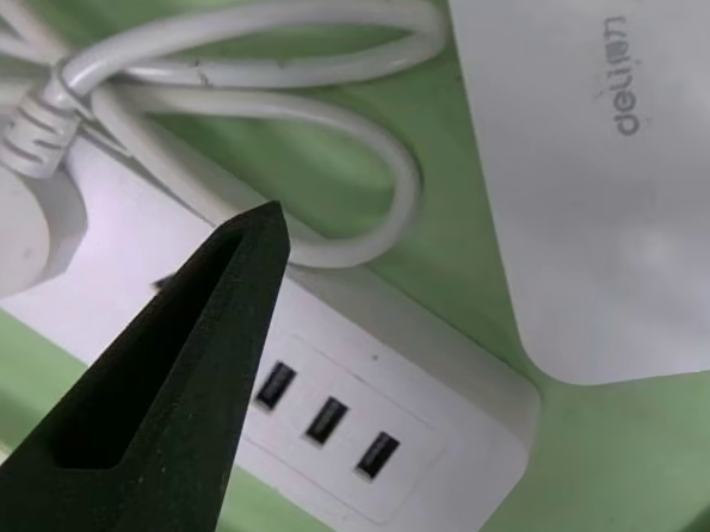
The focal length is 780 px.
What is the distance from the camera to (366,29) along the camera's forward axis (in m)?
0.186

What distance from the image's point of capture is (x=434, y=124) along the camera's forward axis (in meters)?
0.187

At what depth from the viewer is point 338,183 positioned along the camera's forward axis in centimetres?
19.8

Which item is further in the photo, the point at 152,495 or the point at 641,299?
the point at 641,299

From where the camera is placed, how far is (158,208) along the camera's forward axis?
0.587 ft

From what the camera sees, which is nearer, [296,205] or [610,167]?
[610,167]

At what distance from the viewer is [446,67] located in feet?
0.600

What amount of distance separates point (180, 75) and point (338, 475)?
97 millimetres

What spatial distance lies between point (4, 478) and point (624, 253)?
0.121 m

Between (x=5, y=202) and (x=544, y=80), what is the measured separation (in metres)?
0.111

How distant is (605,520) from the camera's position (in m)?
0.201

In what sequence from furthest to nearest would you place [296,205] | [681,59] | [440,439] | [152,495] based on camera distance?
1. [296,205]
2. [440,439]
3. [681,59]
4. [152,495]

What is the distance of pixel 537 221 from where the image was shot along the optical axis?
0.525ft

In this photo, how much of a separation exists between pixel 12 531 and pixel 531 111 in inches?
4.56

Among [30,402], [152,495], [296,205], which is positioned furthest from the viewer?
[30,402]

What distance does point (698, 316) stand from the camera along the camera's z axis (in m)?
0.157

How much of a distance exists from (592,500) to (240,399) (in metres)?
0.132

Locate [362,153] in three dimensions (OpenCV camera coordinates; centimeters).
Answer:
(0.3, -2.8, 19.5)

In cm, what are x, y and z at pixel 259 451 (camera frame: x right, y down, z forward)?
(-2.1, 4.3, 18.9)

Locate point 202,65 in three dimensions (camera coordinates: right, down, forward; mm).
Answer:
(-32, -44, 180)

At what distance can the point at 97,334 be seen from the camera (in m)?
0.192

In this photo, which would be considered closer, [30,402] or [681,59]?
[681,59]

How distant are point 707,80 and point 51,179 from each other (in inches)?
5.30
